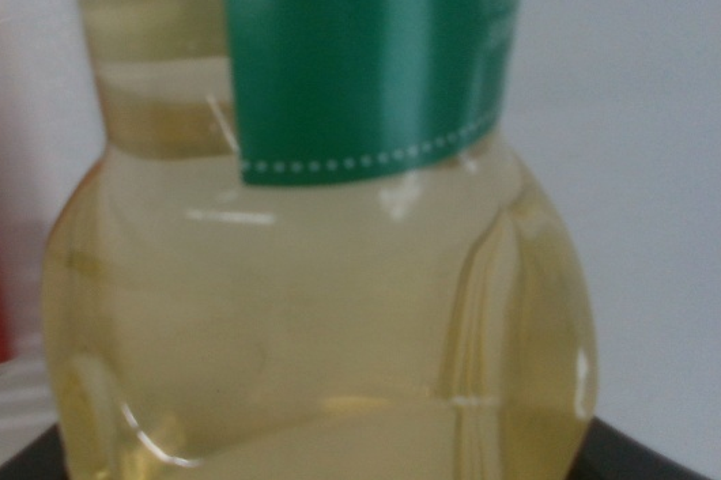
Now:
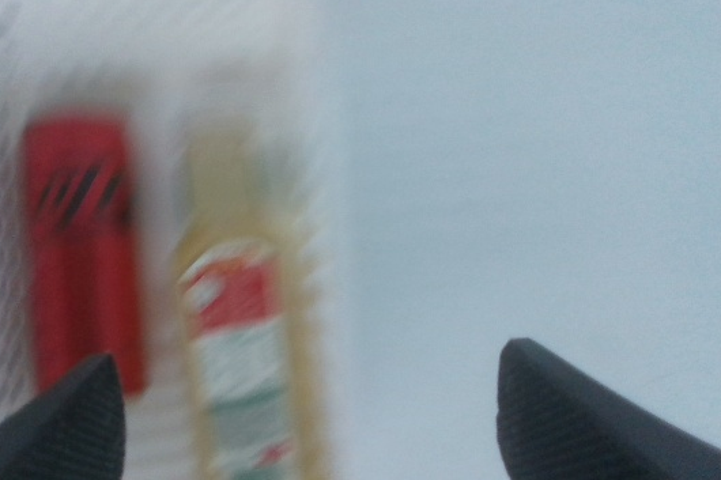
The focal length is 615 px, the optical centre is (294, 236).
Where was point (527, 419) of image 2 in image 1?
on the gripper
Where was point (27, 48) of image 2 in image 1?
out of view
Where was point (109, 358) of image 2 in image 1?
on the gripper
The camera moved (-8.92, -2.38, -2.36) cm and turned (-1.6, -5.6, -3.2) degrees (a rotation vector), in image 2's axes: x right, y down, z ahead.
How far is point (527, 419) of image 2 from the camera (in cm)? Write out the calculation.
Same point in image 1: it moves with the camera, so can't triangulate
Estimated depth: about 10.7 cm
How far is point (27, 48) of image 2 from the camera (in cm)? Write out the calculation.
Same point in image 1: out of view, so can't triangulate
Estimated depth: about 30.2 cm
